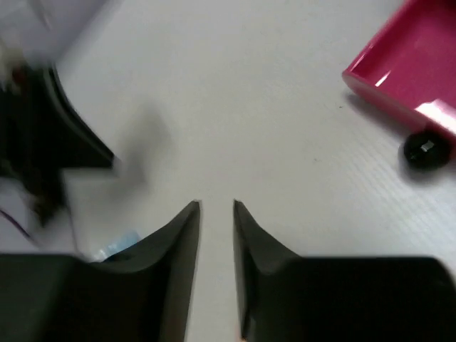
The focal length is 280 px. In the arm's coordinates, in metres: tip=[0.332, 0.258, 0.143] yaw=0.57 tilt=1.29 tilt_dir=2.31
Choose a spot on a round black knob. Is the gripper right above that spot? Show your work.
Round black knob: pixel (426, 149)
Going straight down, the gripper lands at: (291, 236)
Error right in the picture ≈ 0.110 m
Error up in the picture ≈ 0.047 m
Picture right, in the arm's axes = (cos(yaw), sin(yaw)) = (cos(0.57), sin(0.57)) = (0.842, 0.540)
Picture up, in the arm's axes = (-sin(yaw), cos(yaw)) = (-0.540, 0.842)
Move = error right × picture right + error up × picture up = 0.110 × (0.842, 0.540) + 0.047 × (-0.540, 0.842) = (0.067, 0.099) m
Target = tip + move = (0.332, 0.258) + (0.067, 0.099) = (0.399, 0.357) m
Distance to move = √(0.067² + 0.099²) = 0.120 m
Lined up (within 0.02 m)? 0.120 ≥ 0.02, so no
